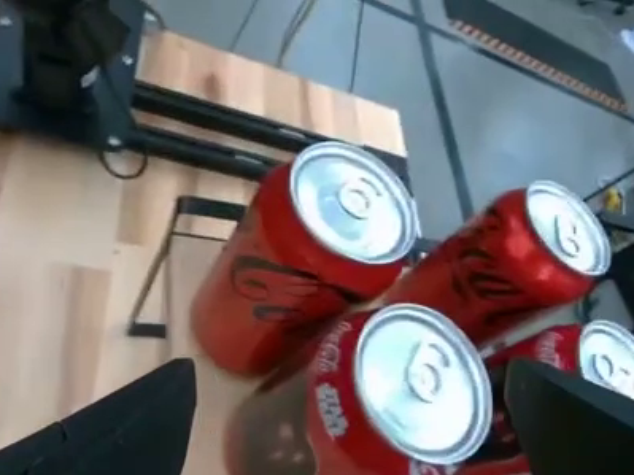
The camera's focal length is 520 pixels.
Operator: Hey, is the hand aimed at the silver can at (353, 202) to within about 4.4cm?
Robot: Yes
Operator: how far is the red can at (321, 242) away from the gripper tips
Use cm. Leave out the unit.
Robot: 7.7
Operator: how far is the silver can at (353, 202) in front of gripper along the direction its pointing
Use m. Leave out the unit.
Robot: 0.096
